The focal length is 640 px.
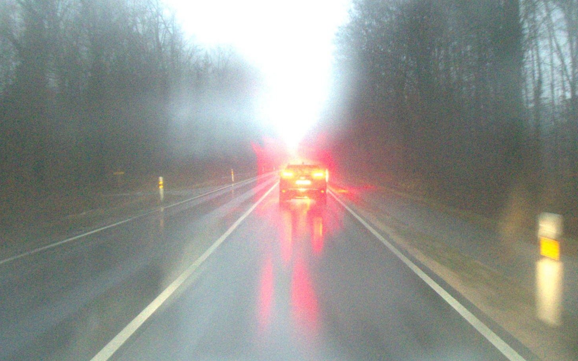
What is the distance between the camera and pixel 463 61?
34.2 meters

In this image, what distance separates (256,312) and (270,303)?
0.31 metres

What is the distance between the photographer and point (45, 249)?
40.5 feet

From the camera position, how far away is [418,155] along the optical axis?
4535 centimetres

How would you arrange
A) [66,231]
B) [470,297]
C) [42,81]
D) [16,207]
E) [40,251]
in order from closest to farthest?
[470,297] < [40,251] < [66,231] < [16,207] < [42,81]

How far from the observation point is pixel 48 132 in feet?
122

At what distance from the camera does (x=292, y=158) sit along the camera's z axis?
890 inches

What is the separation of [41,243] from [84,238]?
1.15 meters

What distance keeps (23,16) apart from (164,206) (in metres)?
12.5

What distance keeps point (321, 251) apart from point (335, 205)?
5.32 feet

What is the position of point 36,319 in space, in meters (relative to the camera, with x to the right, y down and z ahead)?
(-2.47, 1.29, 6.40)

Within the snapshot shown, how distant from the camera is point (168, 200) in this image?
90.2 ft

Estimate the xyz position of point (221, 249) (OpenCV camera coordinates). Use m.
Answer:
(-1.29, 1.27, 12.39)

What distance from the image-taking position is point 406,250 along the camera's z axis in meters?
11.5

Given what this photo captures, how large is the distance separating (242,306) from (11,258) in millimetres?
5908

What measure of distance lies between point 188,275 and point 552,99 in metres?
19.7

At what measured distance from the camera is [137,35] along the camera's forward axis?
37054 mm

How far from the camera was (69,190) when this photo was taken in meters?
31.5

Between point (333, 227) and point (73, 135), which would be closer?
point (333, 227)

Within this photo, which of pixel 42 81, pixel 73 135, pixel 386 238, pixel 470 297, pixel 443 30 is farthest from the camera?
pixel 73 135

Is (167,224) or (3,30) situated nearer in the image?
(167,224)

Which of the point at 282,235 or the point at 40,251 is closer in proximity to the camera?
the point at 40,251

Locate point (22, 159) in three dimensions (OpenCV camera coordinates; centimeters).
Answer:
(-1268, -95, 3105)
